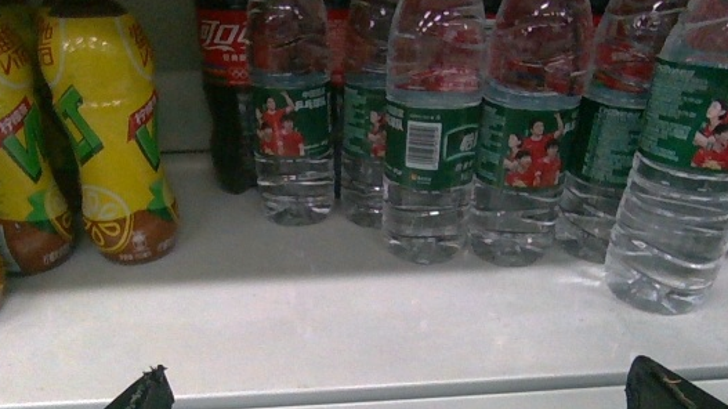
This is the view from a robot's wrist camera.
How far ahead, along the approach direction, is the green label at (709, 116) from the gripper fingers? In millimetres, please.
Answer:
The green label at (709, 116): 207 mm.
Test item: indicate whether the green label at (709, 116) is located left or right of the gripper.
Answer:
Right, that's it.
